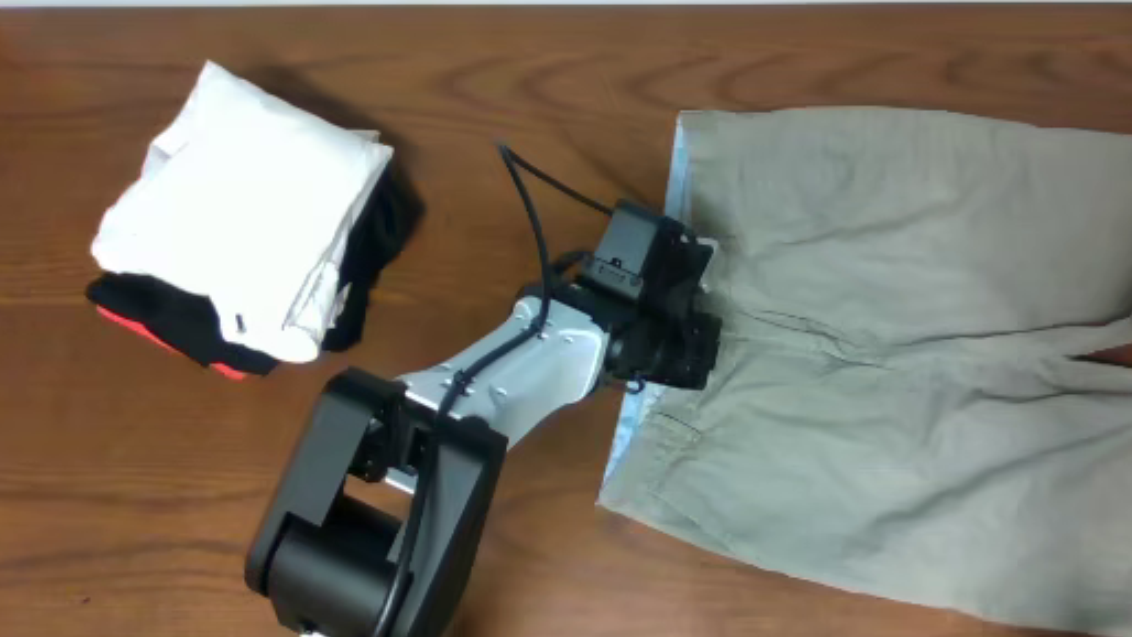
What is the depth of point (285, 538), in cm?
48.9
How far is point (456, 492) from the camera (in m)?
0.476
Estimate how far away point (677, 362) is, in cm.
83.1
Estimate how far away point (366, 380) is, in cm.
50.4
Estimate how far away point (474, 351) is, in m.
0.573
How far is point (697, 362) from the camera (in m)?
0.826
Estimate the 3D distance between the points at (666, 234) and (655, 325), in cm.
8.0
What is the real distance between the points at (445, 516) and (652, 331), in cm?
33.9
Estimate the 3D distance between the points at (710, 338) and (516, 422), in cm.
28.8
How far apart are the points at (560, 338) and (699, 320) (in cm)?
22.8
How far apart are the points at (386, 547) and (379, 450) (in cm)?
5.5
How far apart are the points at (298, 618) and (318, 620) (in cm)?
2.9
